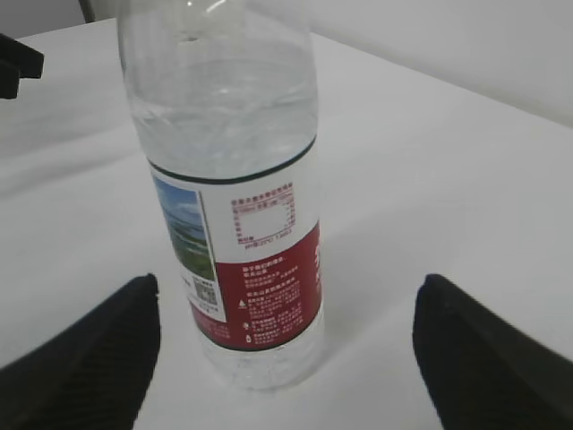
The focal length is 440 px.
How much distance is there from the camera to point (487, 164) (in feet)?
1.153

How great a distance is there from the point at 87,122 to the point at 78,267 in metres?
0.236

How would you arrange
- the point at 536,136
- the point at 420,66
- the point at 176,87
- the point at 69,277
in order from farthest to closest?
the point at 420,66 > the point at 536,136 > the point at 69,277 > the point at 176,87

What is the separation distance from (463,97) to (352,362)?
13.04 inches

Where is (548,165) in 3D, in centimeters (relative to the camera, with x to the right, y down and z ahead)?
(20.2, -2.6, 34.5)

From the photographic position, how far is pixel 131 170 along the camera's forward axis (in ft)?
1.268

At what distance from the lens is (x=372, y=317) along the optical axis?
241 millimetres

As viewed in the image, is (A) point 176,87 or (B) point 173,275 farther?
(B) point 173,275

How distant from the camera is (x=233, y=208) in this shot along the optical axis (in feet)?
0.466

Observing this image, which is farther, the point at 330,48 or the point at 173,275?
the point at 330,48

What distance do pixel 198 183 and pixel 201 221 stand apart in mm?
16

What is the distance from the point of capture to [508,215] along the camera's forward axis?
0.300 meters

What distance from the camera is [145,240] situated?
307 mm

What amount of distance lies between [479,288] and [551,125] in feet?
0.728

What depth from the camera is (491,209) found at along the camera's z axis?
30.7 cm

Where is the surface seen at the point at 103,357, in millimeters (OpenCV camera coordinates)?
(-33, 28, 79)

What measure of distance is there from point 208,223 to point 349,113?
322 millimetres

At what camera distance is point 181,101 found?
5.08 inches

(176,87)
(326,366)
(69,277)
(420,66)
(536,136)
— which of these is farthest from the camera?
(420,66)

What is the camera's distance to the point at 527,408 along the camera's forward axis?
68mm

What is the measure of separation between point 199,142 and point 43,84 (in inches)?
21.67

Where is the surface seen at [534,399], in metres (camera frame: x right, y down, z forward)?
(0.037, 0.030, 0.067)

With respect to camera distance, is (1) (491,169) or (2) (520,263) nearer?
(2) (520,263)
